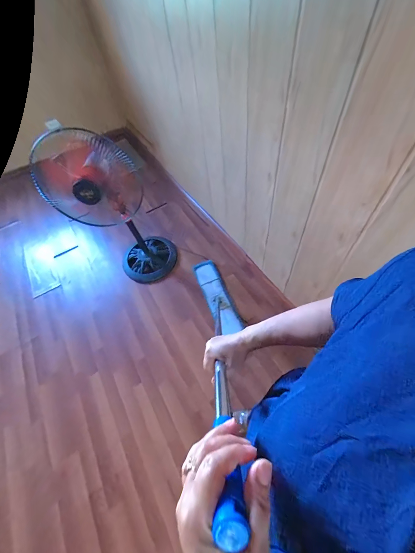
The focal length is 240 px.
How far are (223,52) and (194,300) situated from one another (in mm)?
1150

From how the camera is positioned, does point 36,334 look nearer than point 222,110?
No

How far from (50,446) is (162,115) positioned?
1938mm

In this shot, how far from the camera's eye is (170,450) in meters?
1.102

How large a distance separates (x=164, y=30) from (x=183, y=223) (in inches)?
42.77

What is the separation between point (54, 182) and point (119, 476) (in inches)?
53.25

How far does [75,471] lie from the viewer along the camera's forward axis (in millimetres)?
1114

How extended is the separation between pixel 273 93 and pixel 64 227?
168.8cm

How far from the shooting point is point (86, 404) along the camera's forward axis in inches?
48.31

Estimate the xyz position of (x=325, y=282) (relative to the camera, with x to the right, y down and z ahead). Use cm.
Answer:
(47.0, 2.5, 97.0)

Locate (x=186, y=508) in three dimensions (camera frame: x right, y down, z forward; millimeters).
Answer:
(-16, 179, 187)

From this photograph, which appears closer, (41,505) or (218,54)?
(218,54)

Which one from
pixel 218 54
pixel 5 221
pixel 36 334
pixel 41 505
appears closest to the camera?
pixel 218 54

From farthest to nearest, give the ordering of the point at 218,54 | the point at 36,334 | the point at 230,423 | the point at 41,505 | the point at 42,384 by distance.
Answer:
the point at 36,334
the point at 42,384
the point at 41,505
the point at 218,54
the point at 230,423

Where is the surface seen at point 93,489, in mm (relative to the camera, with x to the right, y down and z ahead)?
(-499, 935, 1068)

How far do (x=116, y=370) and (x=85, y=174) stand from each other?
3.243 feet

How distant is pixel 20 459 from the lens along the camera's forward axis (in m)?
1.159

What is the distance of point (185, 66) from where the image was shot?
1098mm

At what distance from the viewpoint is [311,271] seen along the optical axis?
0.995 m

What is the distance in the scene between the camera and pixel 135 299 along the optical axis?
149.0 centimetres

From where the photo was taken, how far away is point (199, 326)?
55.00 inches

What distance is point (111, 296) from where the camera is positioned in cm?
154.1
